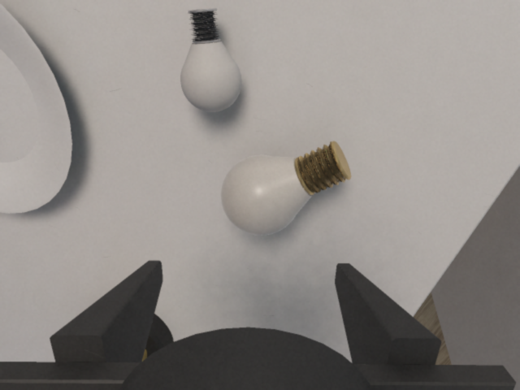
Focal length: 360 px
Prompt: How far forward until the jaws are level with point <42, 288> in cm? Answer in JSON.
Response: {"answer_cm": 18.9}

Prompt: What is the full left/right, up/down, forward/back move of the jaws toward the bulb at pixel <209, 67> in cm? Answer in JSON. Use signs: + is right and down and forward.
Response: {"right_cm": -2.2, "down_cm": -7.3, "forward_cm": 8.8}

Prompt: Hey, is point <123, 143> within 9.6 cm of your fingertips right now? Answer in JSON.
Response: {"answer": false}

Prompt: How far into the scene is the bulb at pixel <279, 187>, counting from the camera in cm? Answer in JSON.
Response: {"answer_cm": 21.1}

